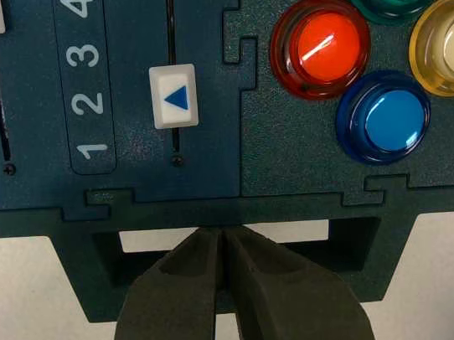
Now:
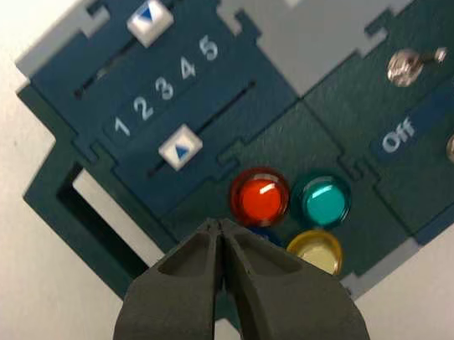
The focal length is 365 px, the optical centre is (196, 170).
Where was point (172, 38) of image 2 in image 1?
out of view
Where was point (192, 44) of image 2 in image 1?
out of view
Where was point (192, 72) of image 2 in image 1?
out of view
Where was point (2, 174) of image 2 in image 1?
out of view
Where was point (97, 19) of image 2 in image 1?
out of view
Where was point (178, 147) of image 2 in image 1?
moved
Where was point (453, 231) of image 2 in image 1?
hidden
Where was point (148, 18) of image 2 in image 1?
out of view
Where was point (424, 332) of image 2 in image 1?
hidden
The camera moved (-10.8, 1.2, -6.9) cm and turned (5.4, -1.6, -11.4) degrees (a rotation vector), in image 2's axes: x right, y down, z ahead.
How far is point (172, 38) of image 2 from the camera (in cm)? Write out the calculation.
Match in image 1: out of view, so can't triangulate
Depth ≈ 18.1 cm
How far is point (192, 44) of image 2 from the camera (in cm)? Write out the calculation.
Match in image 1: out of view, so can't triangulate
Depth ≈ 18.1 cm
